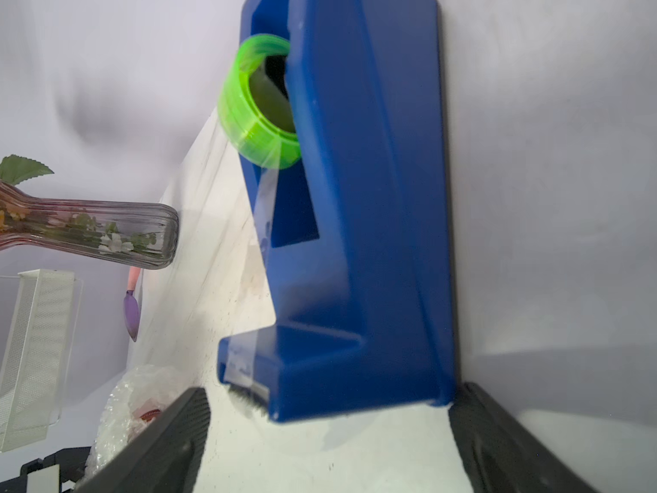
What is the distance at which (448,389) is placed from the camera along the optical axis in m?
0.092

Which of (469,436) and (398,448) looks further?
(398,448)

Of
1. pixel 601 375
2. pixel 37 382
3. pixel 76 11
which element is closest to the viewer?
pixel 601 375

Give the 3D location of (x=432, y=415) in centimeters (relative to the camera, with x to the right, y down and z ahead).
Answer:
(3.8, 5.7, 10.6)

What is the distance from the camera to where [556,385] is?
0.261ft

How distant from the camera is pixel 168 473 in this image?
0.078m

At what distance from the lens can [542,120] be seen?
87 millimetres

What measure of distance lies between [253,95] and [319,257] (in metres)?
0.052

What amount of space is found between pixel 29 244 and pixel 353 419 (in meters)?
0.481

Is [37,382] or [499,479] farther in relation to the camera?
[37,382]

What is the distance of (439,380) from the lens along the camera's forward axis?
9.0 centimetres

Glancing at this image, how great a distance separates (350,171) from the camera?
0.083 metres

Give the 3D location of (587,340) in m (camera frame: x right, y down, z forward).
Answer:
(0.067, 0.023, 0.075)

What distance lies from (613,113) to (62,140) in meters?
0.703

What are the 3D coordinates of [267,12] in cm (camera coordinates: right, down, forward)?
(-2.3, -8.2, 10.6)

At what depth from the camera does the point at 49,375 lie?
2.136ft

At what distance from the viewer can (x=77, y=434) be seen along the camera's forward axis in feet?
2.391

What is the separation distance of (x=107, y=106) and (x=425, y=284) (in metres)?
0.540

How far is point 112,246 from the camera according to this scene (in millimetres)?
426

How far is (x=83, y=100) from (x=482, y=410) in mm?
579

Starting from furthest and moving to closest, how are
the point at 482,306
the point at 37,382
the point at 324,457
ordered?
the point at 37,382
the point at 324,457
the point at 482,306

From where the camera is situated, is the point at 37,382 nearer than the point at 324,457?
No

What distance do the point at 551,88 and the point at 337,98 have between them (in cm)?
6.6
